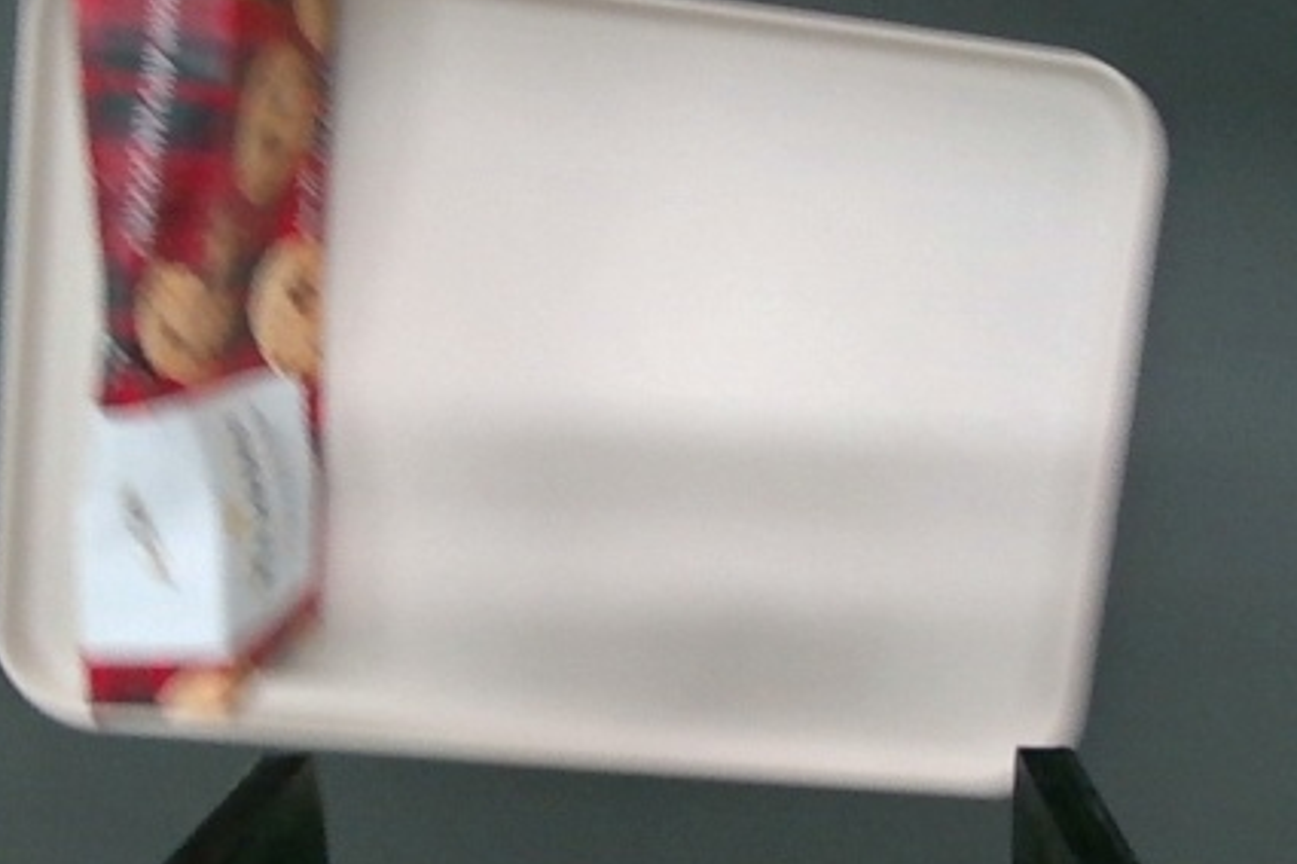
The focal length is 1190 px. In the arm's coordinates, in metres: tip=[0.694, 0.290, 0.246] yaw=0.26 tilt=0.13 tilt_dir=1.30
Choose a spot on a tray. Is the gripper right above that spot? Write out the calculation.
Tray: at (733, 312)
Going straight down, the gripper lands at: (661, 487)
Offset right in the image ≈ 0.025 m
Offset up in the image ≈ 0.061 m
Image right, in the arm's axes = (cos(yaw), sin(yaw)) = (cos(0.26), sin(0.26)) = (0.966, 0.257)
Image up, in the arm's axes = (-sin(yaw), cos(yaw)) = (-0.257, 0.966)
Move = offset right * image right + offset up * image up = 0.025 * (0.966, 0.257) + 0.061 * (-0.257, 0.966) = (0.008, 0.065) m
Target = tip + move = (0.694, 0.290) + (0.008, 0.065) = (0.702, 0.355) m
Length of the move = sqrt(0.008^2 + 0.065^2) = 0.065 m
Lined up (within 0.02 m)? 0.065 >= 0.02, so no
